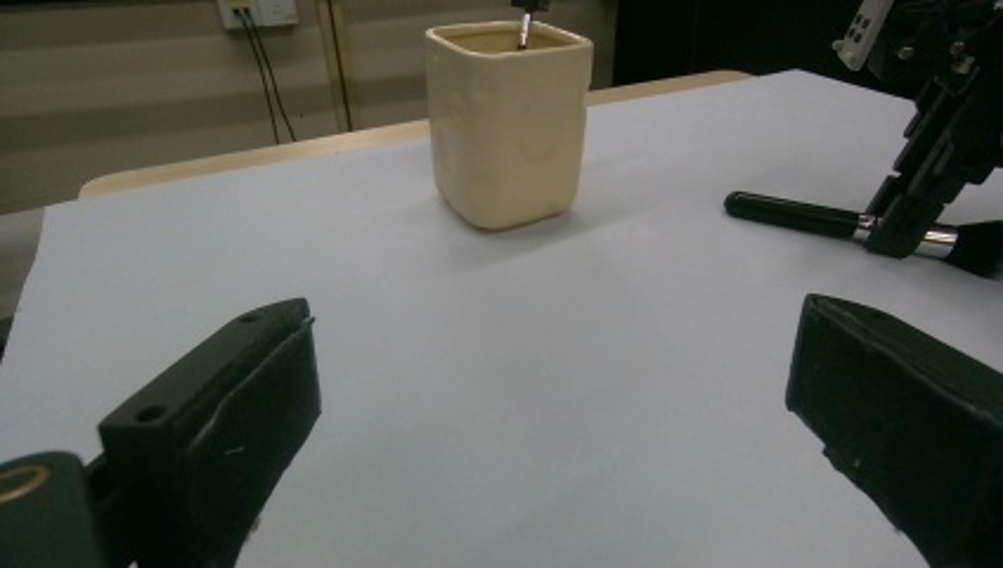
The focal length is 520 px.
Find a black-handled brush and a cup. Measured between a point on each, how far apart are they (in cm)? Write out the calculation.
Black-handled brush: at (966, 244), depth: about 29.6 cm
Cup: at (507, 93), depth: about 27.3 cm
Difference in the image plane: about 27.8 cm
Depth difference = 29.6 - 27.3 = 2.3 cm
Distance = sqrt(difference in the image plane^2 + depth difference^2) = sqrt(27.8^2 + 2.3^2) = 27.9 cm
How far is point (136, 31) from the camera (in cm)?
112.0
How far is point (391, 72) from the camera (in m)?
1.493
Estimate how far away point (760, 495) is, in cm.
18.6
